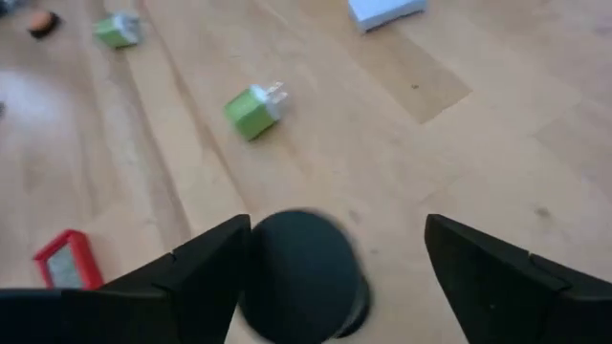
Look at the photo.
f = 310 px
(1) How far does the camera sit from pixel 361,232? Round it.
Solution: Around 21 cm.
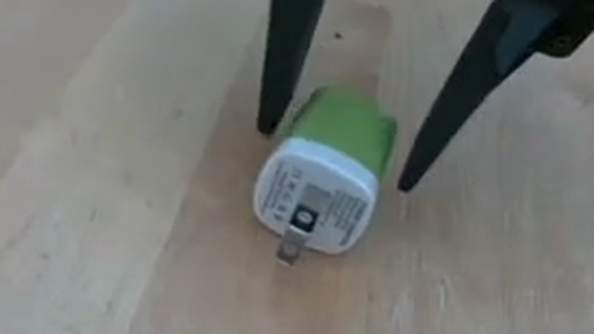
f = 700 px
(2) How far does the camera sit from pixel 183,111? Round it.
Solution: Around 22 cm.
